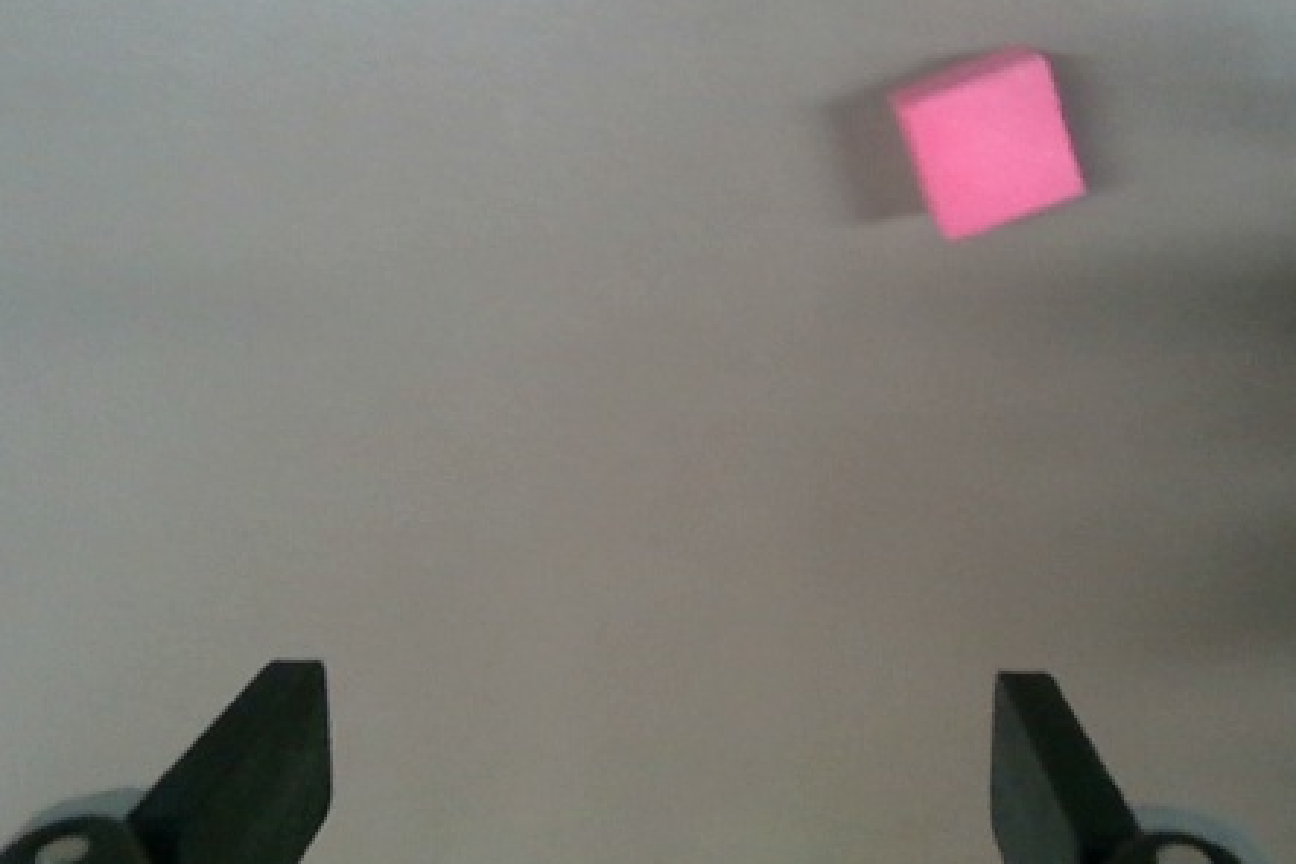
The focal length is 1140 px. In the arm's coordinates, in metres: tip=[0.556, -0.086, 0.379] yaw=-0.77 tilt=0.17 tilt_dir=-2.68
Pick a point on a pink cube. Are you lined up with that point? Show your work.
Pink cube: at (988, 132)
Going straight down, the gripper lands at: (758, 237)
Gap right in the image ≈ 0.095 m
Gap up in the image ≈ 0.054 m
Image right, in the arm's axes = (cos(yaw), sin(yaw)) = (cos(-0.77), sin(-0.77)) = (0.718, -0.696)
Image up, in the arm's axes = (-sin(yaw), cos(yaw)) = (0.696, 0.718)
Move = gap right × image right + gap up × image up = 0.095 × (0.718, -0.696) + 0.054 × (0.696, 0.718) = (0.106, -0.027) m
Goal = tip + move = (0.556, -0.086) + (0.106, -0.027) = (0.662, -0.113) m
Distance to move = √(0.106² + (-0.027)²) = 0.109 m
Lined up (within 0.02 m)? 0.109 ≥ 0.02, so no
